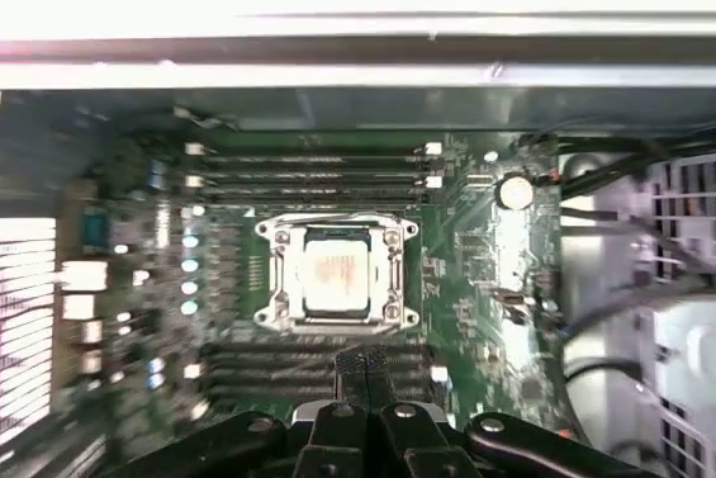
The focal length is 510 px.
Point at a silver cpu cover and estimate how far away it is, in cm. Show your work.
Pixel: (337, 263)
Opposite edges: (270, 273), (403, 273)
Size in pixels = 403 − 270 = 133 px
Real size ≈ 8.3 cm
Depth = focal length × real size ÷ size in pixels = 510 × 8.3 ÷ 133 = 31.8 cm
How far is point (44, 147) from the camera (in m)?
0.239
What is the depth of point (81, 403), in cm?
30.1
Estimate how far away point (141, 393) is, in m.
0.316
